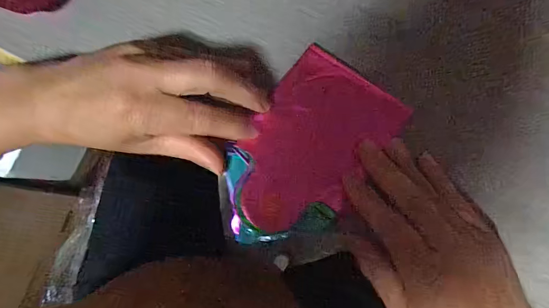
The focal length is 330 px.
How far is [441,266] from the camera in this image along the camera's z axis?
206 millimetres

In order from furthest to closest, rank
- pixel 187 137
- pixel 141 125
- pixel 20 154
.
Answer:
1. pixel 20 154
2. pixel 187 137
3. pixel 141 125

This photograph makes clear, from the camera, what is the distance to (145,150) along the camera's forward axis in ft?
0.683

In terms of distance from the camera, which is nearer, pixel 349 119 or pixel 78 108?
pixel 78 108

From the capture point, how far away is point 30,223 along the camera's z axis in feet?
2.275

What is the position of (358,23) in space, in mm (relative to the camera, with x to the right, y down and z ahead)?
(80, -124, 315)

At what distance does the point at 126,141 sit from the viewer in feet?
0.648

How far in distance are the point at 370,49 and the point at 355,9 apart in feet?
0.129

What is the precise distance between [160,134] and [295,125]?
0.093m

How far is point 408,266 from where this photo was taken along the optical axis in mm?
215

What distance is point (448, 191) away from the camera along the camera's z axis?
222 mm

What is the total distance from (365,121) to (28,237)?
77.3 centimetres

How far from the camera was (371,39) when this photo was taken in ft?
1.046

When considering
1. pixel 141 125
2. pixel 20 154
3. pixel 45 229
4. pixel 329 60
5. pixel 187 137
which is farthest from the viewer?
pixel 45 229

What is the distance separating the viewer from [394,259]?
219mm

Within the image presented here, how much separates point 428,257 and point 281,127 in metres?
0.128

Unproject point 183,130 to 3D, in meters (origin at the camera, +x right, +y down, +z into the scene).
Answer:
(-0.059, -0.015, 0.214)

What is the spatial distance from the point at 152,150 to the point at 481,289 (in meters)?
0.214

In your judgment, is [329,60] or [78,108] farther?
[329,60]

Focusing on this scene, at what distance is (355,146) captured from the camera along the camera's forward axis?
0.779ft

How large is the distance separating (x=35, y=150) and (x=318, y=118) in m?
0.596

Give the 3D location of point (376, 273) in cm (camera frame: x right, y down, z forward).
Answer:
(6.8, 8.0, 22.2)

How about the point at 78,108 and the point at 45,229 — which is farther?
the point at 45,229
